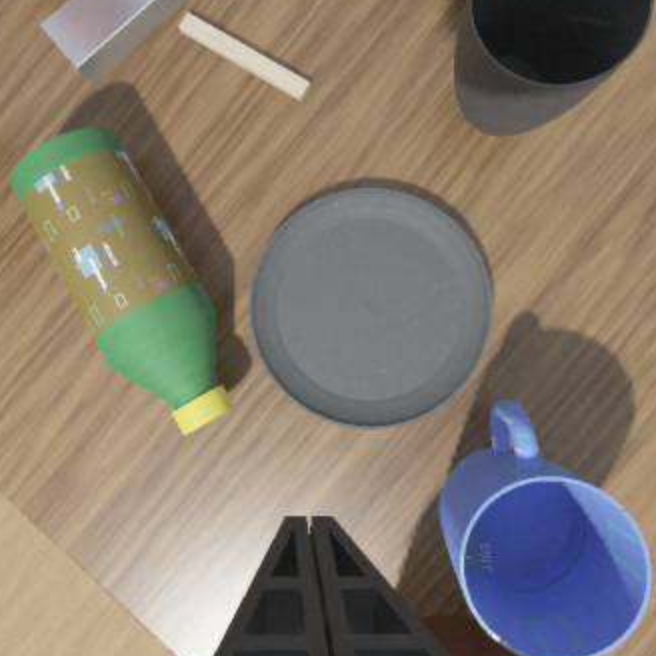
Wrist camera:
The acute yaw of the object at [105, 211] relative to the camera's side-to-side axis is 60 degrees.
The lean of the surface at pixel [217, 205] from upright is 90 degrees.
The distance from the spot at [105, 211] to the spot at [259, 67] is 12.8 cm.
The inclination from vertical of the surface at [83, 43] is 89 degrees.
